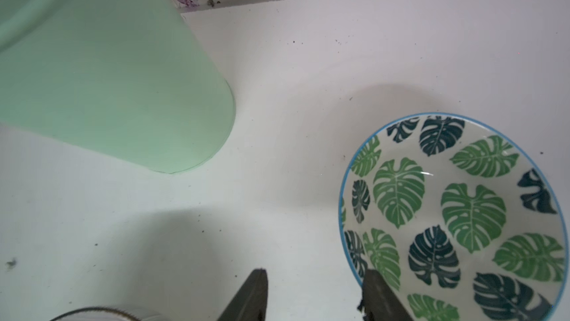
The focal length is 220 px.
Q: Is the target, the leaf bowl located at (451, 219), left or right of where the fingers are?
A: I'd say right.
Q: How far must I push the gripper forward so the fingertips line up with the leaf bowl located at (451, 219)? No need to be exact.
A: That'd be 0.07m.
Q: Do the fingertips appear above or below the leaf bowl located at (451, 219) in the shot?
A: In the shot, the fingertips are below the leaf bowl located at (451, 219).
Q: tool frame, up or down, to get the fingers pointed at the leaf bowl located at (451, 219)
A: You'd move down.
